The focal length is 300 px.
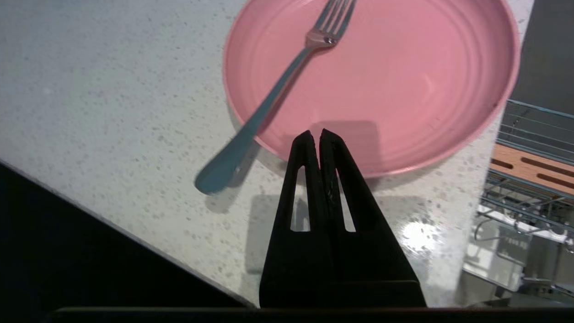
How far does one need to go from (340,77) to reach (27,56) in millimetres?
309

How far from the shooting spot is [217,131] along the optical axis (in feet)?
0.756

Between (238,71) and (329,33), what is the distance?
77 mm

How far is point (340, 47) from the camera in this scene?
0.228m

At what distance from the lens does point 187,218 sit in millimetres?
207

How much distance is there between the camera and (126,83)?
26.0 centimetres

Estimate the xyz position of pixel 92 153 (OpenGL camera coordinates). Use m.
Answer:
(-0.159, 0.007, -0.239)

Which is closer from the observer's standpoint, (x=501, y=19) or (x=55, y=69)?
(x=501, y=19)

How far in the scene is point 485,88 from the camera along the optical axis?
0.184 m

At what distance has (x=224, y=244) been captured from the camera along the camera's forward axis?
19.7 cm

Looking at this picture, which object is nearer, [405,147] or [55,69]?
[405,147]

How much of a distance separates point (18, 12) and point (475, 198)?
46.7 cm

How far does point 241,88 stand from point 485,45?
0.551 feet

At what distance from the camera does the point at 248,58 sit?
0.766ft

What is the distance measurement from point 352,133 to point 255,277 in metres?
0.114

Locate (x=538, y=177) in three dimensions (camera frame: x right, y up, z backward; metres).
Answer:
(0.356, -0.023, -0.414)

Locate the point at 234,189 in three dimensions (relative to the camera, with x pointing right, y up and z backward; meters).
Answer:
(-0.038, -0.020, -0.211)

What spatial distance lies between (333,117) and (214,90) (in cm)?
10.3

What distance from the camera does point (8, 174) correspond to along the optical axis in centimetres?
24.2

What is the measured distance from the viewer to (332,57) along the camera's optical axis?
0.227m
